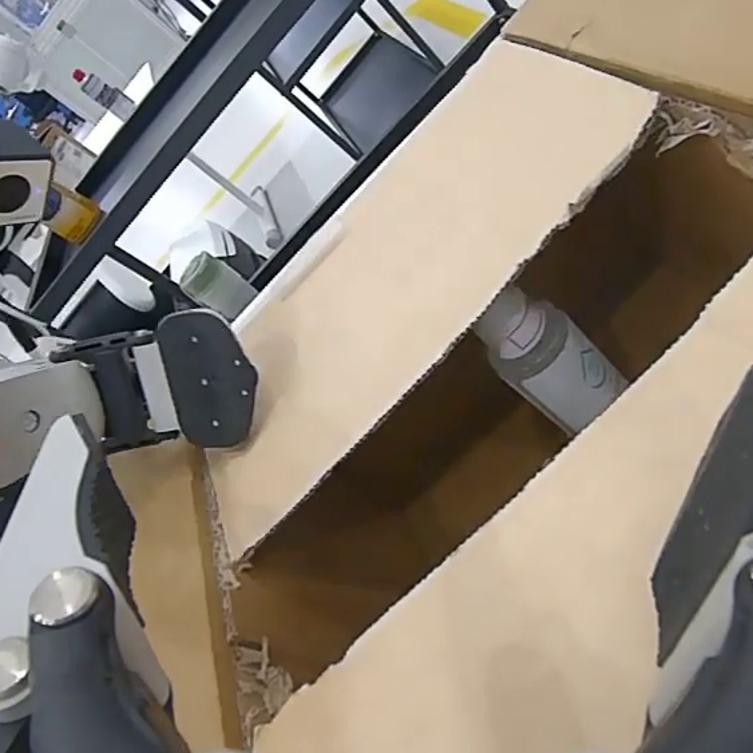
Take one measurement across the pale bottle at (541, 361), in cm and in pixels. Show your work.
True size ≈ 3.7 cm
Edges: (515, 388), (578, 326)
Size in the image = sqrt((578 - 515)^2 + (388 - 326)^2) = 88 px
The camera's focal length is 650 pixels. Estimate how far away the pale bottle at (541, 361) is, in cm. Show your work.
Distance from the camera = focal length * true size / size in the image = 650 * 3.7 / 88 = 27.3 cm
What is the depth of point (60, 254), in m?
0.834
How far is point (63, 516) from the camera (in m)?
0.091
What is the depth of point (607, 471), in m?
0.146
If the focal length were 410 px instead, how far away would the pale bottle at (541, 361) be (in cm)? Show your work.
Distance from the camera = focal length * true size / size in the image = 410 * 3.7 / 88 = 17.2 cm
